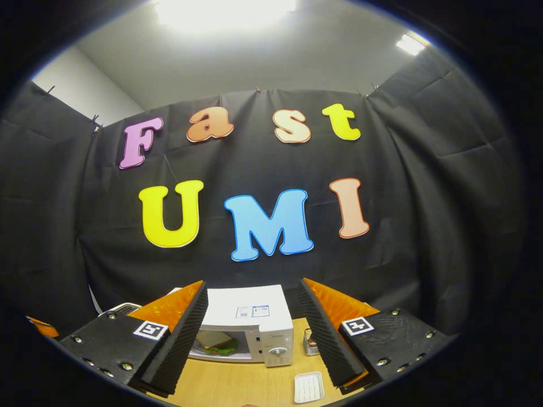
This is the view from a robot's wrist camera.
(1) How far is the microwave oven at x=249, y=328 from where the picture was taken? Give it in mm. Say it as you would aloud.
Solution: Three hundred thirty-five millimetres
(2) How far is the spot at x=192, y=117 from where the picture was taken? Give it in mm. Say it as you would aloud.
Solution: Seven hundred sixty-two millimetres
(3) How far is the spot at x=139, y=260 from where the picture was taken? Give it in mm. Say it as you would aloud.
Solution: Six hundred thirty-three millimetres
(4) How far is the spot at x=185, y=90 from where the picture was taken? Give it in mm. Say it as you would aloud.
Solution: One thousand six hundred fifty millimetres
(5) How far is the spot at x=274, y=273 from where the picture was taken? Give it in mm. Say it as you would aloud.
Solution: Seven hundred nine millimetres
(6) How far is the spot at x=254, y=343 from where the picture was taken? Give it in mm. Say it as you would aloud.
Solution: Three hundred thirty-three millimetres
(7) What distance is the spot at x=376, y=265 from the camera at? Give it in mm. Say it as you would aloud.
Solution: Seven hundred thirty-nine millimetres
(8) Can you tell how far the spot at x=351, y=128 is from the camera? Give it in mm. Say it as you would aloud.
Solution: Eight hundred seventy-one millimetres
